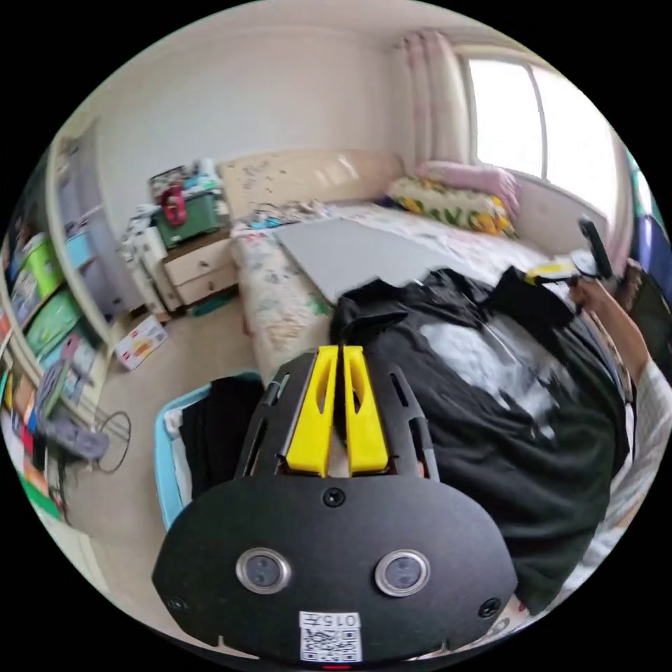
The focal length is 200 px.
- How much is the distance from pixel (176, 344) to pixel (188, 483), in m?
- 1.69 m
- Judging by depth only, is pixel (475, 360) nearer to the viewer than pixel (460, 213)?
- Yes.
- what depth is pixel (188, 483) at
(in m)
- I'd say 0.50 m.
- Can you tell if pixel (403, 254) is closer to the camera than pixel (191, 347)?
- Yes.
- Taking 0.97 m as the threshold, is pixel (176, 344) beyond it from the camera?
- Yes.
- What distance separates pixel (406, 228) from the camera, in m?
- Roughly 1.34 m from the viewpoint.
